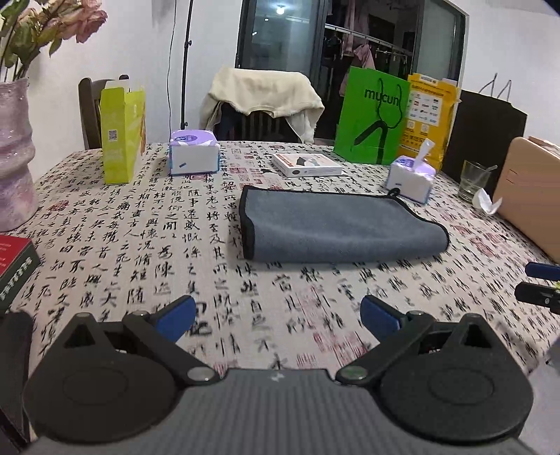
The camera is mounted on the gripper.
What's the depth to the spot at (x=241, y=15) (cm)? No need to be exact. 144 cm
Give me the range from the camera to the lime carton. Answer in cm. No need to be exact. 38 cm
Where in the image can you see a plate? no plate visible
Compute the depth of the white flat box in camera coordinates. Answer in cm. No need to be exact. 53 cm
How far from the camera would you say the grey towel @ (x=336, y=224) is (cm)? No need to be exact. 35 cm
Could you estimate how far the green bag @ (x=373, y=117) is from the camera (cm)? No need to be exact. 62 cm
